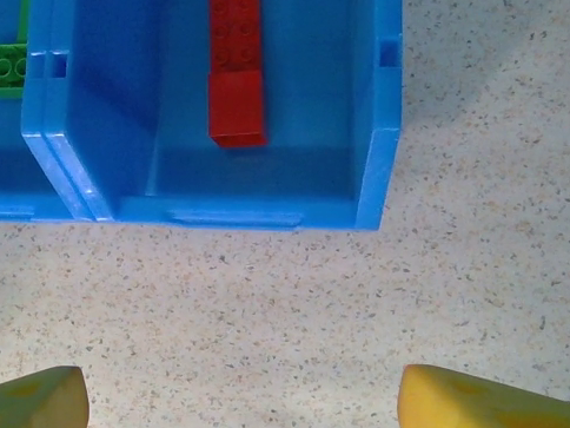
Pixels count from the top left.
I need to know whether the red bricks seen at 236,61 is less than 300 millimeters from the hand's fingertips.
Yes
